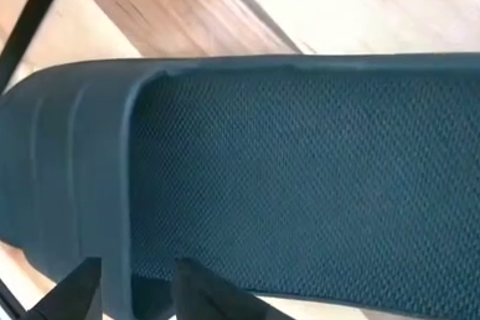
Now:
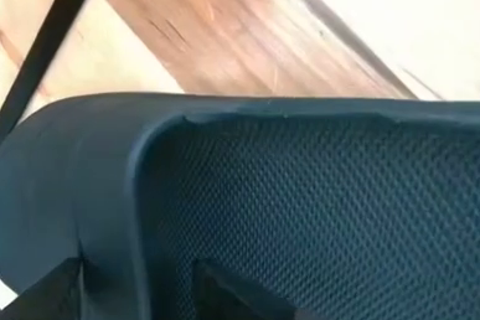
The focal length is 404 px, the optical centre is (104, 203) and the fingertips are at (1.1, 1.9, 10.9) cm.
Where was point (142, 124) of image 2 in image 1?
[131, 78]
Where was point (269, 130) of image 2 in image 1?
[222, 79]
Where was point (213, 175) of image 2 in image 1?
[184, 117]
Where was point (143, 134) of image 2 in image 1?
[133, 86]
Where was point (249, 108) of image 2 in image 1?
[206, 64]
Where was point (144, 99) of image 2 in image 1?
[121, 62]
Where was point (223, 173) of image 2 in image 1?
[191, 114]
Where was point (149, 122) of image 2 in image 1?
[137, 76]
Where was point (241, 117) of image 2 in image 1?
[201, 70]
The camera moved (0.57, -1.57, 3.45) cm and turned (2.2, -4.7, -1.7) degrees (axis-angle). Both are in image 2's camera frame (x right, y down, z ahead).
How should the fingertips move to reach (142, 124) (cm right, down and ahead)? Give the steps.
In image 1: (131, 78)
Lens distortion: small
With the camera's turn undone = (131, 78) rotated by (-2.2, 4.7, 1.7) degrees = (168, 95)
Disparity in y = 95 - 124 = -29 px
Pixels from centre = 95 - 203 = -108 px
Depth = (focal length × move down - pixels from centre × move ahead) / disparity = (404 × (-1.57) - (-108) × 3.45) / (-29) = (-634.28 - (-372.6)) / (-29) = -261.68 / (-29) = 9.0 cm
Right of the camera = (x - centre x) × depth / focal length = (142 - 104) × 9.0 / 404 = 0.8 cm
Down from the camera = (y - centre y) × depth / focal length = (124 - 203) × 9.0 / 404 = -1.8 cm
From the fingertips = (right, down, depth) - fingertips = (0.8, -1.8, 9.0) - (1.1, 1.9, 10.9) = (-0.3, -3.7, -1.9) cm
Between the fingers? no
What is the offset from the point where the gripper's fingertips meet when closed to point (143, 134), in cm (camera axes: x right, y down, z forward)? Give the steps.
In image 1: (133, 86)
Lens distortion: small
With the camera's turn undone = (133, 86) rotated by (-2.2, 4.7, 1.7) degrees = (169, 103)
Disparity in y = 103 - 134 = -31 px
Pixels from centre = 103 - 203 = -100 px
Depth = (focal length × move down - pixels from centre × move ahead) / disparity = (404 × (-1.57) - (-100) × 3.45) / (-31) = (-634.28 - (-345)) / (-31) = -289.28 / (-31) = 9.3 cm
Right of the camera = (x - centre x) × depth / focal length = (143 - 104) × 9.3 / 404 = 0.9 cm
Down from the camera = (y - centre y) × depth / focal length = (134 - 203) × 9.3 / 404 = -1.6 cm
From the fingertips = (right, down, depth) - fingertips = (0.9, -1.6, 9.3) - (1.1, 1.9, 10.9) = (-0.2, -3.5, -1.6) cm
Between the fingers? no
